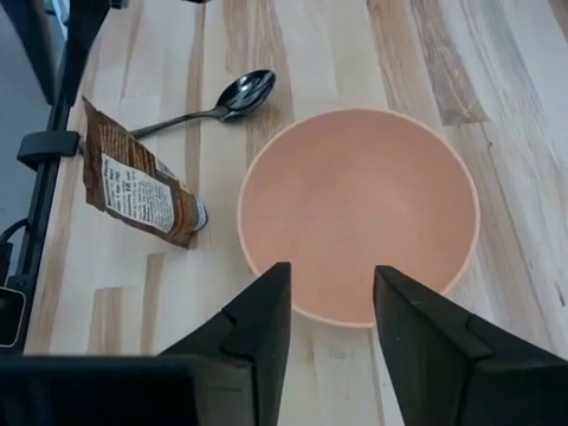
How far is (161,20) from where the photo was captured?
0.44 metres

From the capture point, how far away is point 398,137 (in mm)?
265

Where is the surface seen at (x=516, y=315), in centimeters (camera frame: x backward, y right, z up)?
(-26.6, 16.7, -7.3)

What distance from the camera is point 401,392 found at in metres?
0.08

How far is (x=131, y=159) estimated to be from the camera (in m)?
0.27

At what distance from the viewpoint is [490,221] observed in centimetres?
29.5

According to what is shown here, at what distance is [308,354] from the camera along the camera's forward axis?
279 millimetres

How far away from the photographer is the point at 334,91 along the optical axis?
36.7cm

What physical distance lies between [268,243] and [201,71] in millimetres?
227

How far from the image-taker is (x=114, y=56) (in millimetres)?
429

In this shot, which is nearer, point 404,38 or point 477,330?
point 477,330

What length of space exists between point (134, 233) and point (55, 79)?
14.5 centimetres

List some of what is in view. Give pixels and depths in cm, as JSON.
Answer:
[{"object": "packet", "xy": [139, 188], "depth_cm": 26.3}, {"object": "metal spoon", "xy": [219, 109], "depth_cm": 36.4}]

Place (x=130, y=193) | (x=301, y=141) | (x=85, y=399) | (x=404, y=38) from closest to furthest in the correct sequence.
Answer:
(x=85, y=399) → (x=130, y=193) → (x=301, y=141) → (x=404, y=38)

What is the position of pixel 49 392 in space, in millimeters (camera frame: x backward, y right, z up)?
(-35, -21, -16)

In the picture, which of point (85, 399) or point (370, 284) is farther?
point (370, 284)

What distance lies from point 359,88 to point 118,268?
0.887 ft

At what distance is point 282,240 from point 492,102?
0.753ft
